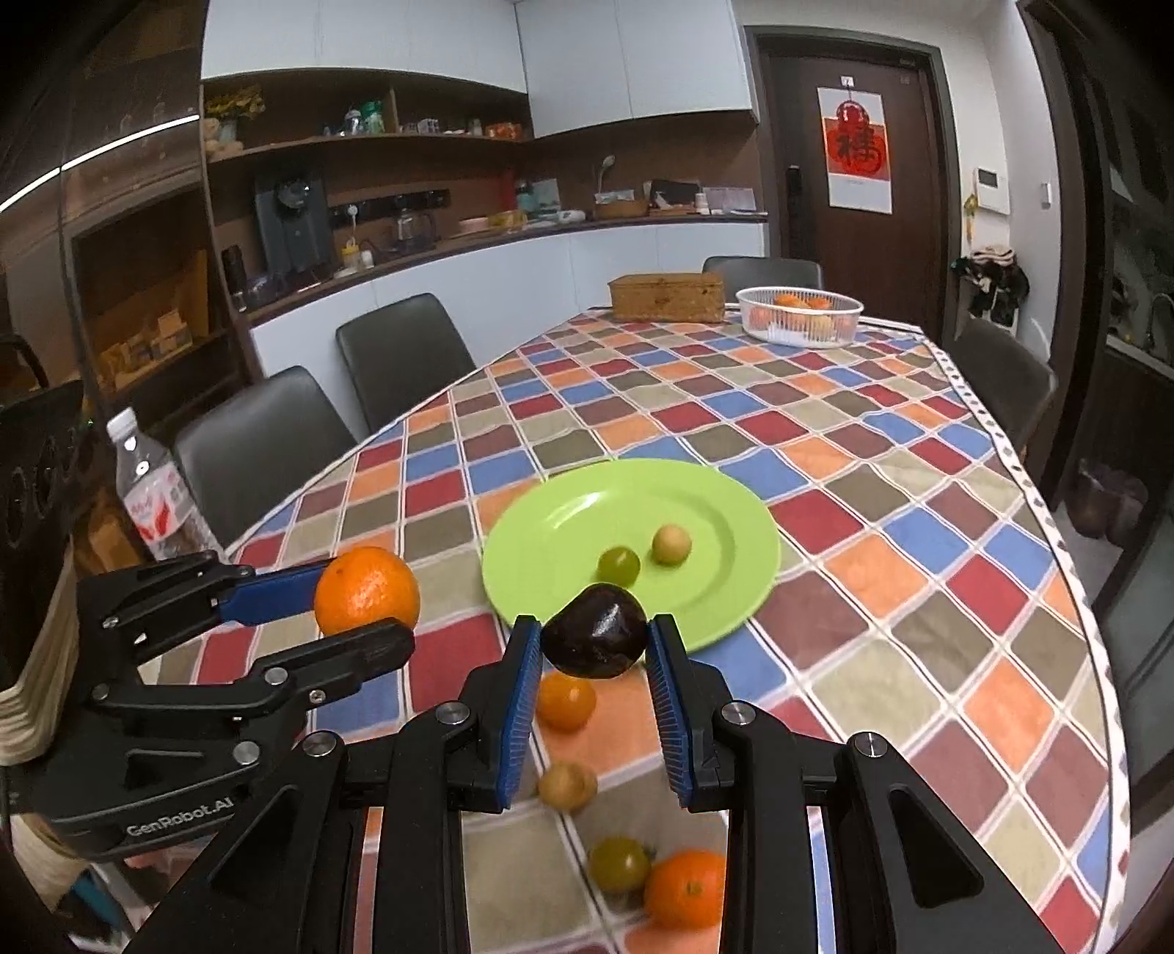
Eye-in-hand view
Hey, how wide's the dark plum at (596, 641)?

2.9cm.

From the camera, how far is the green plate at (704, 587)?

30.0cm.

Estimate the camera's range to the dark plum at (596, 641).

11.2cm.

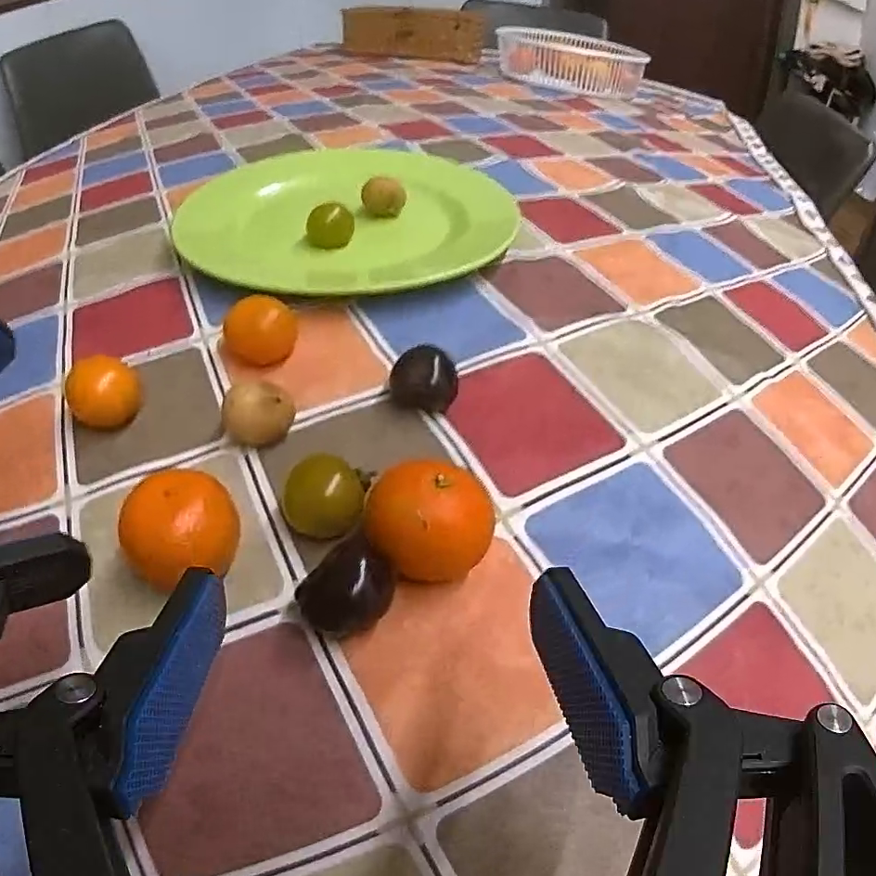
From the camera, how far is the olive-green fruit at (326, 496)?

18.3cm.

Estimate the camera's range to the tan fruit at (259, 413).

21.0cm.

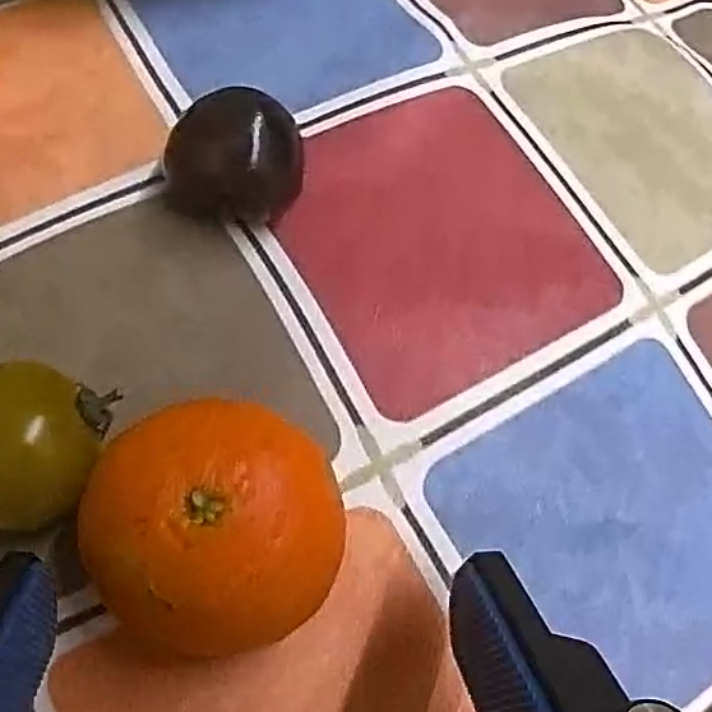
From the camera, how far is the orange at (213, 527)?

10.6cm.

